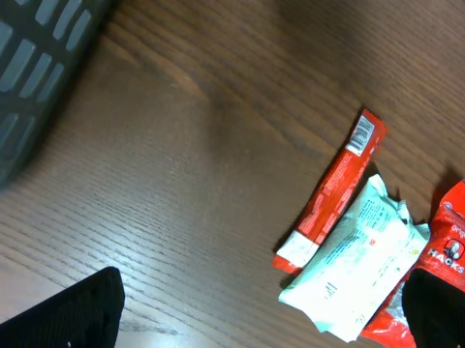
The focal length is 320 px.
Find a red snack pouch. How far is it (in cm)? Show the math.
Pixel: (330, 198)
Edges: (286, 271), (378, 120)
Apparent span = √((378 − 286)² + (271 − 120)²) = 177 px
Actual span ≈ 15.4 cm
Distance = focal length × actual span ÷ apparent span = 320 × 15.4 ÷ 177 = 27.8 cm
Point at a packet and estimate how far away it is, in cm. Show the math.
Pixel: (341, 288)
Edges: (314, 322), (405, 204)
Apparent span = √((405 − 314)² + (322 − 204)²) = 149 px
Actual span ≈ 13.1 cm
Distance = focal length × actual span ÷ apparent span = 320 × 13.1 ÷ 149 = 28.1 cm
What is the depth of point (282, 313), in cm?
27.5
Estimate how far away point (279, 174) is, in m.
0.269
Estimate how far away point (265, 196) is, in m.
0.267
